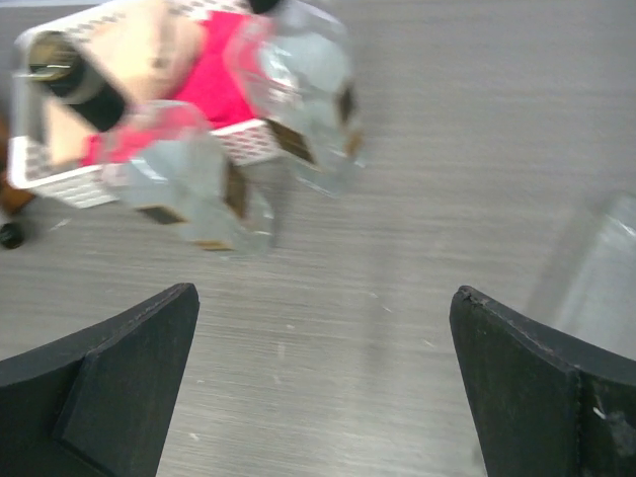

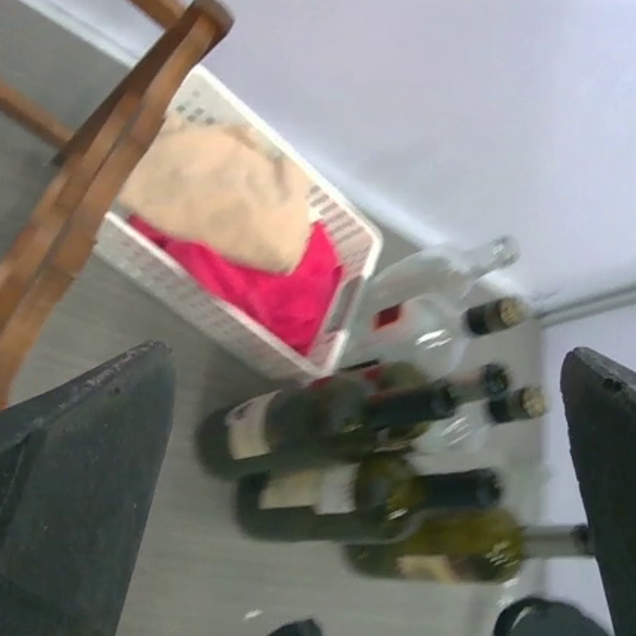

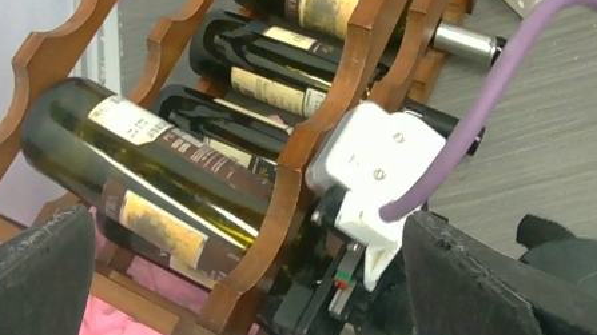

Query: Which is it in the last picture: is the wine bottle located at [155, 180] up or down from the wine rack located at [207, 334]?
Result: up
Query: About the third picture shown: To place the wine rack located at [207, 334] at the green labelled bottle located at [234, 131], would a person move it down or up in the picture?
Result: up
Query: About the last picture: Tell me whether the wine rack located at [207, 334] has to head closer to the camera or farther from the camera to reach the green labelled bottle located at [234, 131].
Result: farther
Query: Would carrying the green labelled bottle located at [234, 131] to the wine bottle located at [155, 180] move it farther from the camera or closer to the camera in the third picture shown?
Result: closer
